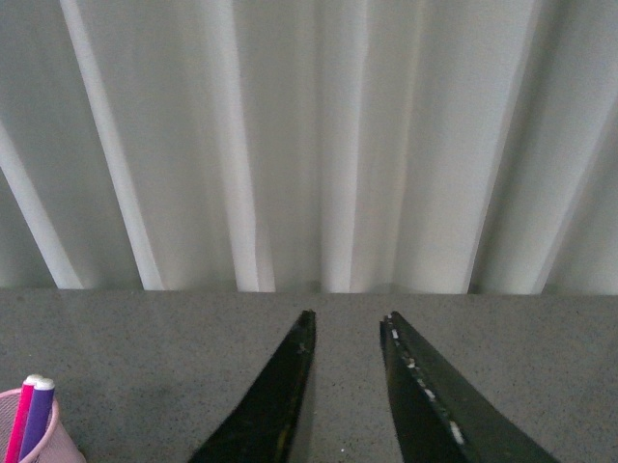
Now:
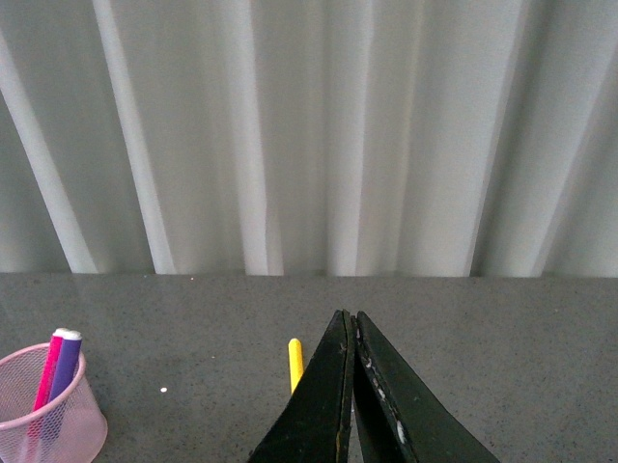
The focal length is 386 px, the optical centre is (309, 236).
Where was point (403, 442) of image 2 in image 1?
on the gripper
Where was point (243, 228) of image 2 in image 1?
[233, 243]
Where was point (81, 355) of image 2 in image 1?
[54, 404]
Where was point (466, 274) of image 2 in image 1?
[464, 291]
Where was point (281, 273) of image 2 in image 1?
[272, 290]
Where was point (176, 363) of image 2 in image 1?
[161, 394]
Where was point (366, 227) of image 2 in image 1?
[360, 244]
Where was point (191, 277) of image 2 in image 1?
[179, 294]
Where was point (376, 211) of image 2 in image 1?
[371, 228]
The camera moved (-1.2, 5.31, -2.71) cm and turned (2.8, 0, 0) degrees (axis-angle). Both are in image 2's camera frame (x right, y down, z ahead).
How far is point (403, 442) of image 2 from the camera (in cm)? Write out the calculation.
Same point in image 1: it moves with the camera, so can't triangulate
Estimated depth ≈ 5.9 cm
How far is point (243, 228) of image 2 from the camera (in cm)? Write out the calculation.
Same point in image 1: (233, 243)
Lens distortion: small
With the camera's turn undone = (233, 243) rotated by (-2.8, 0, 0) degrees = (233, 262)
Shift in y = 262 - 228 = 34 px
Pixels from centre = 262 - 236 = 26 px
Depth = (focal length * move down - pixels from centre * move ahead) / shift = (386 * 5.31 - 26 * (-2.71)) / 34 = (2049.66 - (-70.46)) / 34 = 2120.12 / 34 = 62.4 cm
